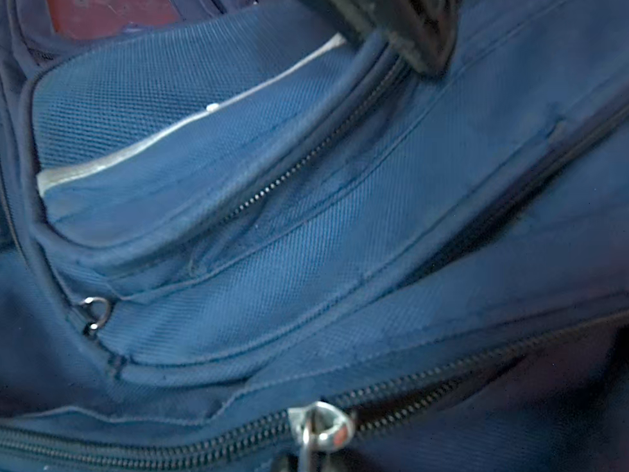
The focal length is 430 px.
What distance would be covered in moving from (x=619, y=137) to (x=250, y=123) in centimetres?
9.6

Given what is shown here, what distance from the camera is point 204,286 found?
11.9cm

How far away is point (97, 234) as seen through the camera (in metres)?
0.130

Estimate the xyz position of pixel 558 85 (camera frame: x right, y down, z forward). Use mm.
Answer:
(59, -34, 105)

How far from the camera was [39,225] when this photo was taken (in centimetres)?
14.1

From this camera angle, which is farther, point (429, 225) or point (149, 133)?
point (149, 133)

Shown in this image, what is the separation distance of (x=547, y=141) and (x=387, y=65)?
1.62 inches

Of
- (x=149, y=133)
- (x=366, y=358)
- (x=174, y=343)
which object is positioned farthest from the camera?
(x=149, y=133)

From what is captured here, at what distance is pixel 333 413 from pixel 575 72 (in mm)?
94

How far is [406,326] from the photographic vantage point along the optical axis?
9.2 centimetres

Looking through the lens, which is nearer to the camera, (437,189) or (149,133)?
(437,189)

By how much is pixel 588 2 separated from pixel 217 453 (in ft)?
0.457

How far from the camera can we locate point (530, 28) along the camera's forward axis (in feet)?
0.368

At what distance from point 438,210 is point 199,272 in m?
0.066

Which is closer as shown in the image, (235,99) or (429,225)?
(429,225)

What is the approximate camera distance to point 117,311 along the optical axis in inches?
5.14

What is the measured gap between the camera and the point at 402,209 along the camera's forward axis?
10.5 cm

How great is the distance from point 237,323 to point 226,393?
16 millimetres

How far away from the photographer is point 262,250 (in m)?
0.115

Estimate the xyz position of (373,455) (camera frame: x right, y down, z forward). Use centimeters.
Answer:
(1.2, 4.2, 9.0)

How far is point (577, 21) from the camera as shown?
11.1 cm

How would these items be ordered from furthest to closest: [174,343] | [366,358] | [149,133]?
[149,133]
[174,343]
[366,358]

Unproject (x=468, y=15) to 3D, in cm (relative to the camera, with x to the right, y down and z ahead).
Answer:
(4.1, -5.6, 11.6)
